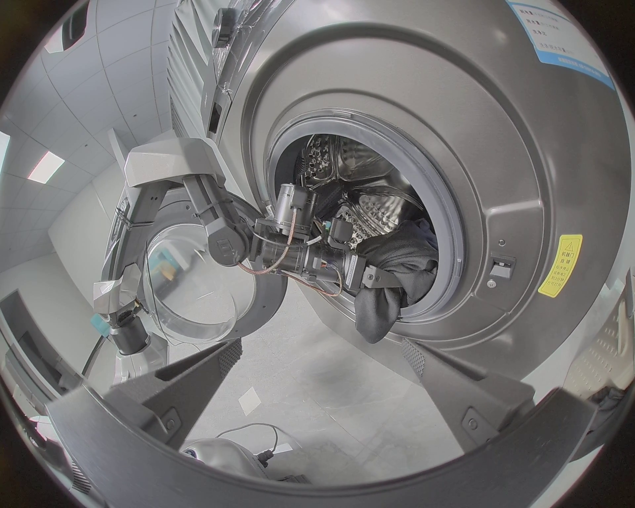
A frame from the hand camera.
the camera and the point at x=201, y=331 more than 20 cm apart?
Yep
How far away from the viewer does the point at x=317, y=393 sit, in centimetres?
47.0 cm
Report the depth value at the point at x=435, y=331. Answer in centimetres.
20.2 cm
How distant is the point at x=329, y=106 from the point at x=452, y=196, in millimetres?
129 mm
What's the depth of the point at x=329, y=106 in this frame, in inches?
4.9 in
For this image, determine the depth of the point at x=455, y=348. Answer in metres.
0.182 m
